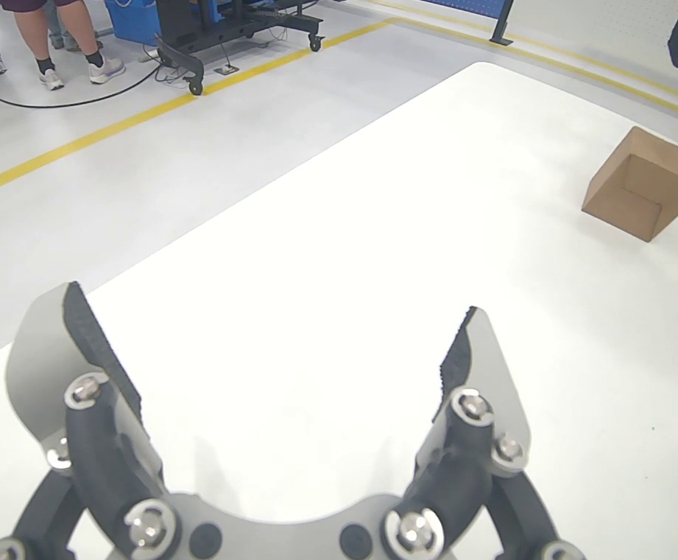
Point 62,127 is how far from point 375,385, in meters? 2.059
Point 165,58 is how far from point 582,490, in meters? 2.561
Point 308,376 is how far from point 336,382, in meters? 0.021
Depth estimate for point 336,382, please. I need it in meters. 0.266
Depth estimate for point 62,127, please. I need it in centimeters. 154.3
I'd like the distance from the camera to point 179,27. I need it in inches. 72.6
